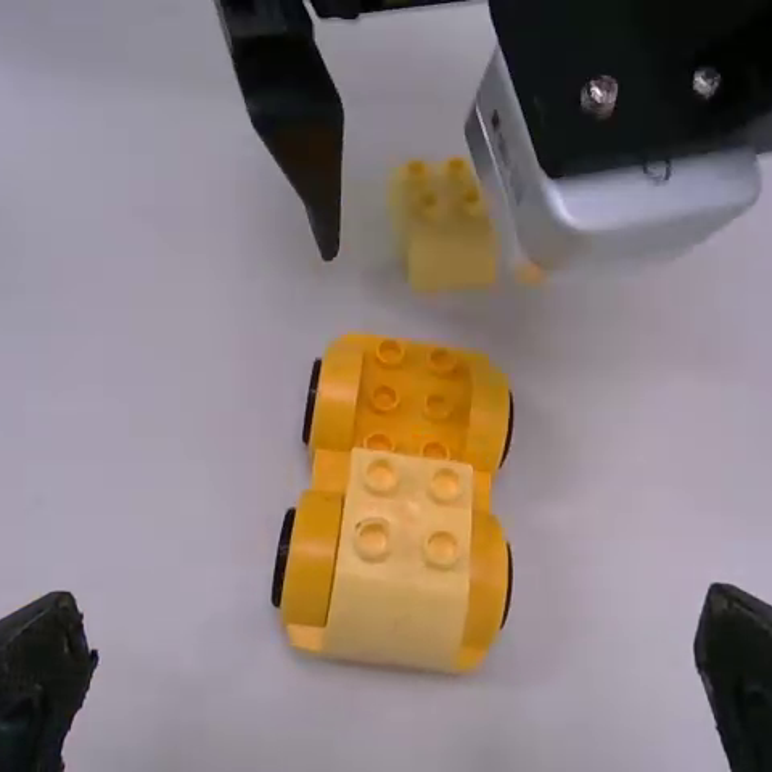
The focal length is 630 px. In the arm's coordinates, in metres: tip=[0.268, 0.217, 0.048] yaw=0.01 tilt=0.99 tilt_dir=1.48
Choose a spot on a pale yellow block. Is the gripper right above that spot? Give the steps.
Pale yellow block: pixel (407, 555)
Where the gripper would land: (345, 686)
Error right in the picture ≈ 0.011 m
Error up in the picture ≈ 0.025 m
Picture right, in the arm's axes = (cos(yaw), sin(yaw)) = (cos(0.01), sin(0.01)) = (1.000, 0.010)
Picture up, in the arm's axes = (-sin(yaw), cos(yaw)) = (-0.010, 1.000)
Move = error right · picture right + error up · picture up = 0.011 · (1.000, 0.010) + 0.025 · (-0.010, 1.000) = (0.011, 0.025) m
New position = tip + move = (0.268, 0.217) + (0.011, 0.025) = (0.279, 0.242) m
Length of the move = √(0.011² + 0.025²) = 0.027 m
Lined up (within 0.02 m)? 0.027 ≥ 0.02, so no
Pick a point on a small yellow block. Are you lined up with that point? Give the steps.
Small yellow block: pixel (447, 250)
Where the gripper would land: (345, 686)
Error right in the picture ≈ 0.031 m
Error up in the picture ≈ 0.143 m
Picture right, in the arm's axes = (cos(yaw), sin(yaw)) = (cos(0.01), sin(0.01)) = (1.000, 0.010)
Picture up, in the arm's axes = (-sin(yaw), cos(yaw)) = (-0.010, 1.000)
Move = error right · picture right + error up · picture up = 0.031 · (1.000, 0.010) + 0.143 · (-0.010, 1.000) = (0.030, 0.143) m
New position = tip + move = (0.268, 0.217) + (0.030, 0.143) = (0.298, 0.360) m
Length of the move = √(0.030² + 0.143²) = 0.146 m
Lined up (within 0.02 m)? 0.146 ≥ 0.02, so no
